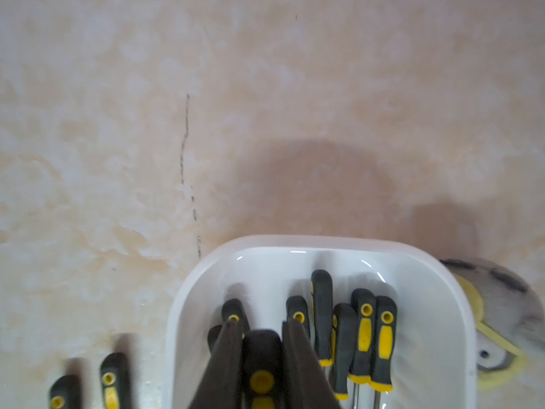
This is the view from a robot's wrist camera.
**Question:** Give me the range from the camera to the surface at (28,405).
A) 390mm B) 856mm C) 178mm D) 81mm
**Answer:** C

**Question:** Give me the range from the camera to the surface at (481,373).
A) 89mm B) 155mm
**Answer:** B

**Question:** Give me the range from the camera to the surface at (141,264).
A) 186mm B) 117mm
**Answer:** A

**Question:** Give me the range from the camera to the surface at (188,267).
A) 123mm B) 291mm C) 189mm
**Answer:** C

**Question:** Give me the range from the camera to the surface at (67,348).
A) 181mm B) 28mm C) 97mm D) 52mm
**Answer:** A

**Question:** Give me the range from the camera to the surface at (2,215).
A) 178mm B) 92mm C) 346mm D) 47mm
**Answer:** A

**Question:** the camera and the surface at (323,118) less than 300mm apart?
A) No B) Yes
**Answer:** B

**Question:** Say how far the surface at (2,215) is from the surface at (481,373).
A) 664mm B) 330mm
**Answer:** B

